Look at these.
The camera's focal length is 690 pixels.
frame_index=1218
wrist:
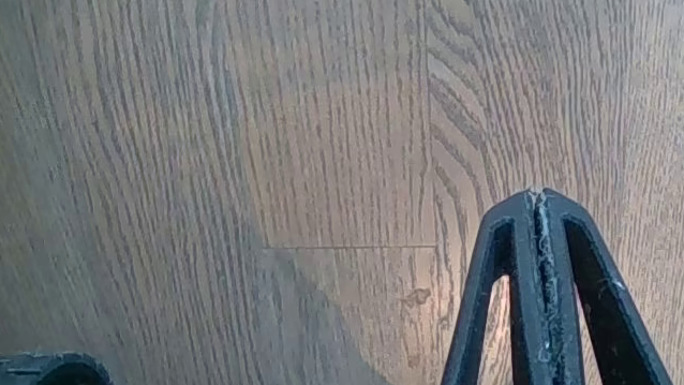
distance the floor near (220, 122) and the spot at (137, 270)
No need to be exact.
roughly 5 inches
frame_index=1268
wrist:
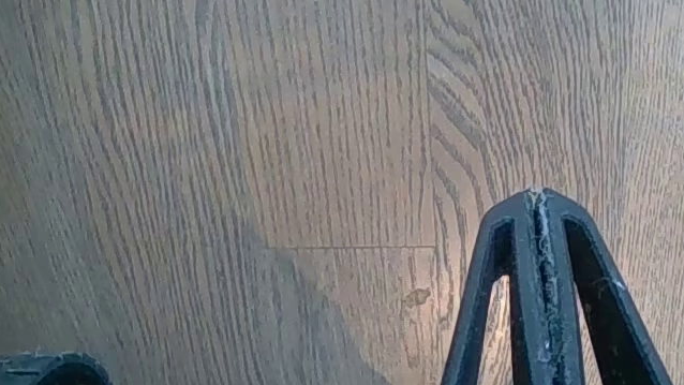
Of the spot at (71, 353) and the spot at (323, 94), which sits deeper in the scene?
the spot at (71, 353)
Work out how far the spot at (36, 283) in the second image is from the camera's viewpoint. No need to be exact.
roughly 21 inches
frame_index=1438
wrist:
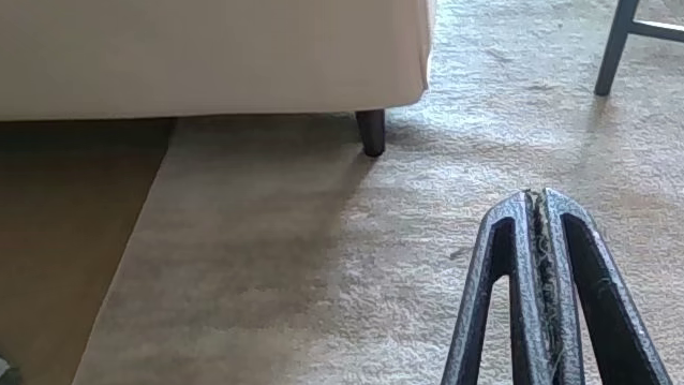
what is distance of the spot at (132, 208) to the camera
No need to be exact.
roughly 43 inches
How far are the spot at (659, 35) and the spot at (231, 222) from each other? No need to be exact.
roughly 28 inches
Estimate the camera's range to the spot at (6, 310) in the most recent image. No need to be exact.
roughly 40 inches
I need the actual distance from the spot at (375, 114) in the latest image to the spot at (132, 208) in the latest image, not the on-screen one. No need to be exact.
roughly 15 inches
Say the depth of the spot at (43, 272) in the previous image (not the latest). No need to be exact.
roughly 21 inches
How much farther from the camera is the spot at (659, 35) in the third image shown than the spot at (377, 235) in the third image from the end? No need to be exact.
21 inches
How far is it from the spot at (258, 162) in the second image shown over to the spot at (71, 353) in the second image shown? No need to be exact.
roughly 9 inches
